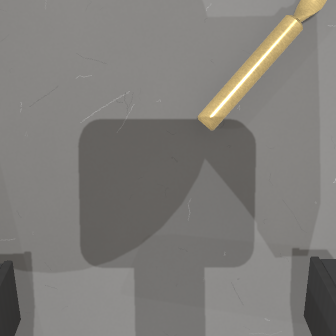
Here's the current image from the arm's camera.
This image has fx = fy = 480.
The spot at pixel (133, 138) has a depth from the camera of 124 mm.
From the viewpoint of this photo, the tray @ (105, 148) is 124 mm away.
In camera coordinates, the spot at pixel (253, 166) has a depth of 126 mm.
